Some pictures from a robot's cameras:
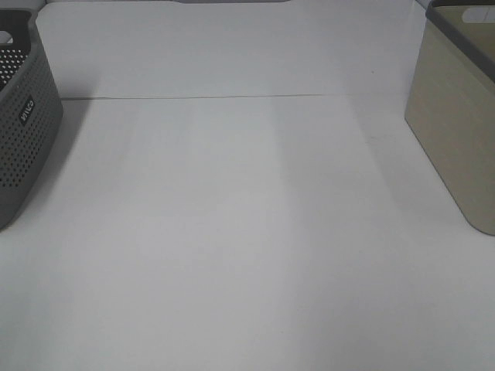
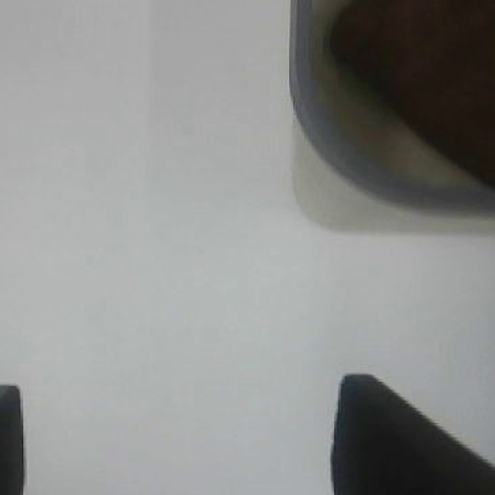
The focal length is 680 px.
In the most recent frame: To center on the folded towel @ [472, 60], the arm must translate right.
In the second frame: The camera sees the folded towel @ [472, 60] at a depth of 15.6 inches.
